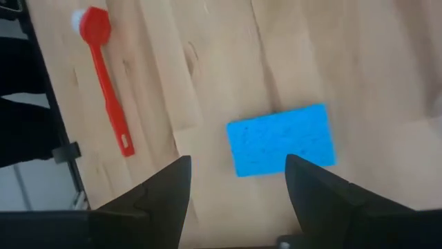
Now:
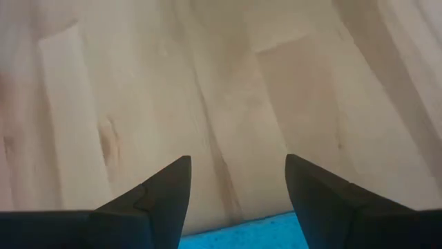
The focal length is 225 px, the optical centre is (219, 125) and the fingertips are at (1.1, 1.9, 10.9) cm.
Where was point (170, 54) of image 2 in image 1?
out of view
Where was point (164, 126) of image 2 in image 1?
[229, 49]
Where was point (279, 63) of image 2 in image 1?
out of view
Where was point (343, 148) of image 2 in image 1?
[358, 64]
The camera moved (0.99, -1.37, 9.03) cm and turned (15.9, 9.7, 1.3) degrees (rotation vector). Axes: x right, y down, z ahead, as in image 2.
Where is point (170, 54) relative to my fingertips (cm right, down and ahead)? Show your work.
Same point in image 1: out of view, so can't triangulate
Depth ≈ 18.1 cm
Right of the camera = (x − centre x) × depth ÷ focal length = (170 − 219) × 18.1 ÷ 225 = -3.9 cm
Down from the camera = (y − centre y) × depth ÷ focal length = (54 − 125) × 18.1 ÷ 225 = -5.7 cm
From the fingertips = (right, down, depth) − fingertips = (-3.9, -5.7, 18.1) − (1.1, 1.9, 10.9) = (-5.0, -7.6, 7.2) cm
Between the fingers? no
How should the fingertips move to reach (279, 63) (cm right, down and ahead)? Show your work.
Same point in image 1: out of view, so can't triangulate
Depth ≈ 16.6 cm
Right of the camera = (x − centre x) × depth ÷ focal length = (279 − 219) × 16.6 ÷ 225 = 4.4 cm
Down from the camera = (y − centre y) × depth ÷ focal length = (63 − 125) × 16.6 ÷ 225 = -4.6 cm
From the fingertips = (right, down, depth) − fingertips = (4.4, -4.6, 16.6) − (1.1, 1.9, 10.9) = (3.3, -6.5, 5.7) cm
Between the fingers? no
